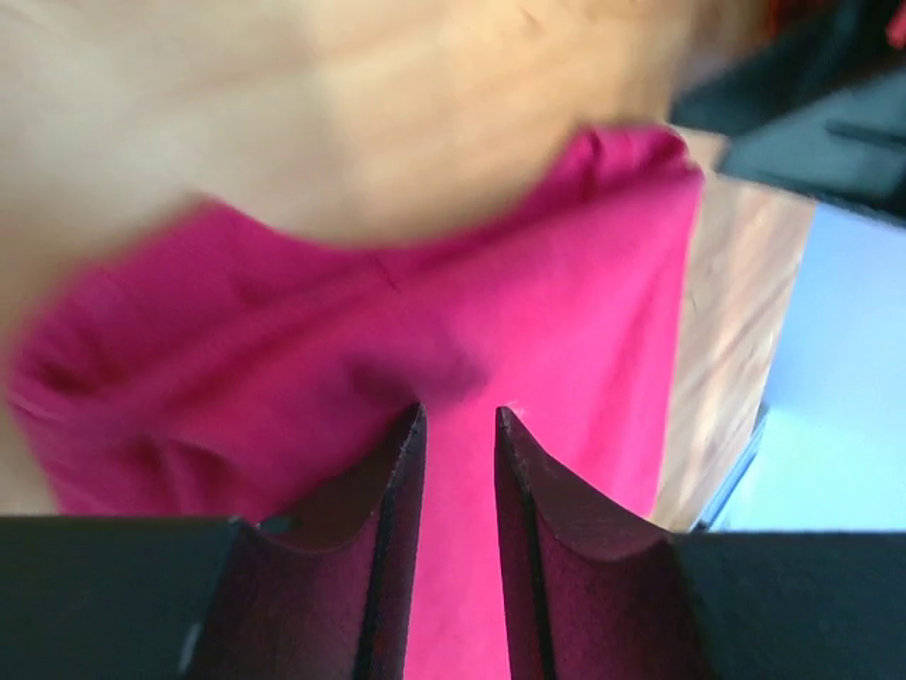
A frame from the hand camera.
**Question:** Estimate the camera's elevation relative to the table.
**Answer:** 11.1 cm

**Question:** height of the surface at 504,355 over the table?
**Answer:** 2.2 cm

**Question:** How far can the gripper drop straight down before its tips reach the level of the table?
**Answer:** 2.9 cm

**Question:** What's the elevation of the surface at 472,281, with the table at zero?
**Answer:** 1.6 cm

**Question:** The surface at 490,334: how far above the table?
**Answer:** 2.0 cm

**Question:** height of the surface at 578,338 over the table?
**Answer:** 2.3 cm

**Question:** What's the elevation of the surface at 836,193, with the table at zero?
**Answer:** 7.4 cm

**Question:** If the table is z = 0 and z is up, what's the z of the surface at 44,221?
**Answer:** 0.0 cm

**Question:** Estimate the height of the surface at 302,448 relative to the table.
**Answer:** 1.9 cm

